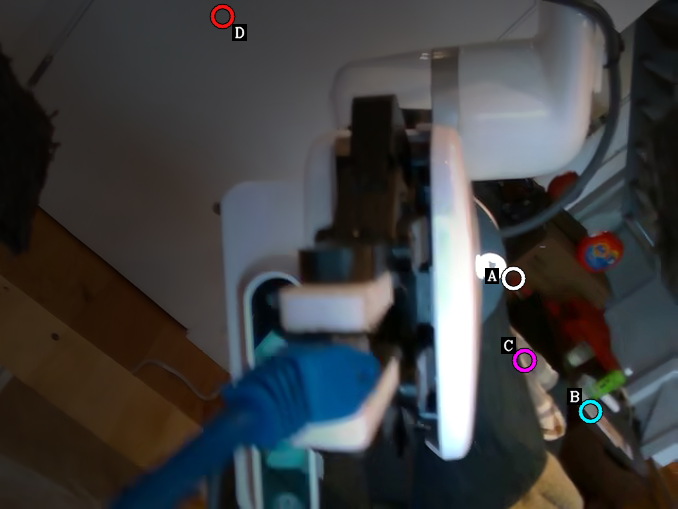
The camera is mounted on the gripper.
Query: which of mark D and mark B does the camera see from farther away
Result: Mark B is further away.
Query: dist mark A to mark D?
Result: Around 9.4 ft, point to point.
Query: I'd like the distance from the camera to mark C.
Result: Somewhere near 5.4 ft.
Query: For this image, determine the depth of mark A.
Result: Roughly 12.9 ft from the viewpoint.
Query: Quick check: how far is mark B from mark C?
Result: Estimated: 4.1 ft.
